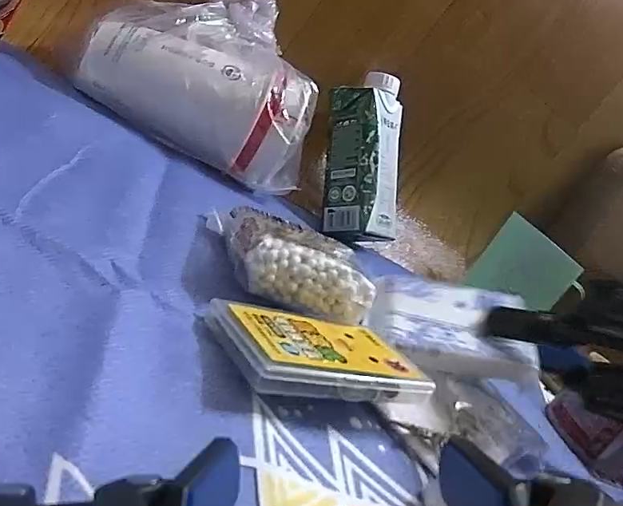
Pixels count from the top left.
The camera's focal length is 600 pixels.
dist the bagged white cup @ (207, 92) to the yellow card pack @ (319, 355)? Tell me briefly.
~21.7 cm
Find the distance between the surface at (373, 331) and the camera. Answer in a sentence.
That's 28.3 cm.
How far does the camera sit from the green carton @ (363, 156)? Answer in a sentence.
I'd say 44.9 cm.
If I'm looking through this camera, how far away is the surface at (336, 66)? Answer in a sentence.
The surface at (336, 66) sits about 48.6 cm away.
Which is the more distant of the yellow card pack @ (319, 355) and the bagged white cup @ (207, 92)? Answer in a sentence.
That would be the bagged white cup.
